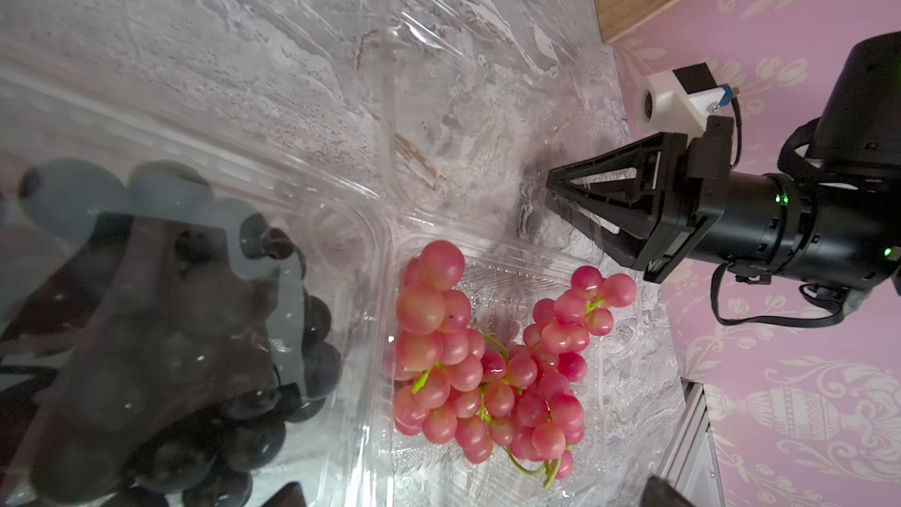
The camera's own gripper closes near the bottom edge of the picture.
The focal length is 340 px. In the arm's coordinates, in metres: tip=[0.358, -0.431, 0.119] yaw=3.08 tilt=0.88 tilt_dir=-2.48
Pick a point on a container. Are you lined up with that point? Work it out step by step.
Container: at (123, 324)
Spot straight below the gripper: (334, 420)
Error right in the image ~ -0.073 m
Error up in the image ~ 0.045 m
Image right, in the arm's axes = (cos(yaw), sin(yaw)) = (cos(3.08), sin(3.08)) = (-0.998, 0.062)
Image up, in the arm's axes = (-sin(yaw), cos(yaw)) = (-0.062, -0.998)
Move = error right * image right + error up * image up = -0.073 * (-0.998, 0.062) + 0.045 * (-0.062, -0.998) = (0.070, -0.049) m
New position = tip + move = (0.358, -0.431) + (0.070, -0.049) = (0.428, -0.480) m
Distance to move = sqrt(0.070**2 + (-0.049)**2) = 0.085 m
Lined up (within 0.02 m)? 0.085 >= 0.02, so no
